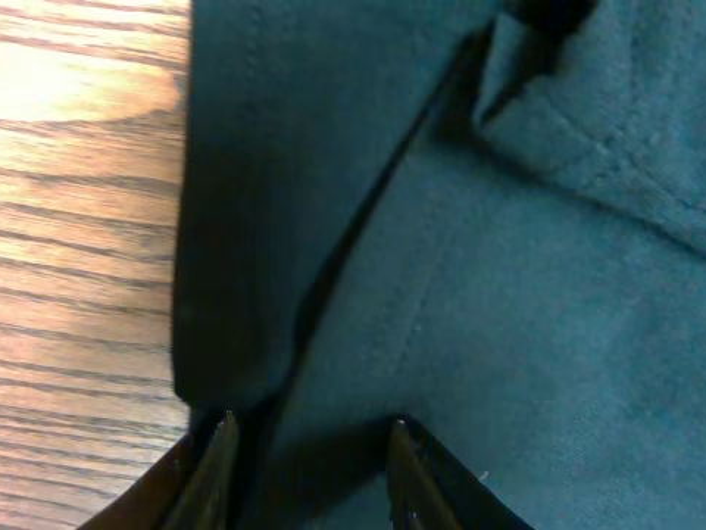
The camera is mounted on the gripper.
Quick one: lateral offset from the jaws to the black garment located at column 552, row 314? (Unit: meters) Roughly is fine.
right 0.05 m
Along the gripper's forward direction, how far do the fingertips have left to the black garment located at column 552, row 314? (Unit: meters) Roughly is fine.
0.02 m
